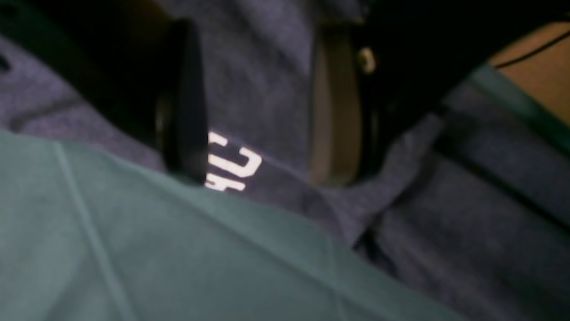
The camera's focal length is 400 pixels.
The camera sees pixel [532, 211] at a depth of 26 cm.
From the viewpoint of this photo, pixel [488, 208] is 26 cm away.
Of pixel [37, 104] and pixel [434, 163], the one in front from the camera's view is pixel [37, 104].
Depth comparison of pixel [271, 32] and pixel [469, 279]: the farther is pixel [469, 279].
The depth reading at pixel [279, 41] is 21 cm.
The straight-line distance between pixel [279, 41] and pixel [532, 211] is 19 cm.
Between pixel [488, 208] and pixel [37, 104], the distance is 26 cm.
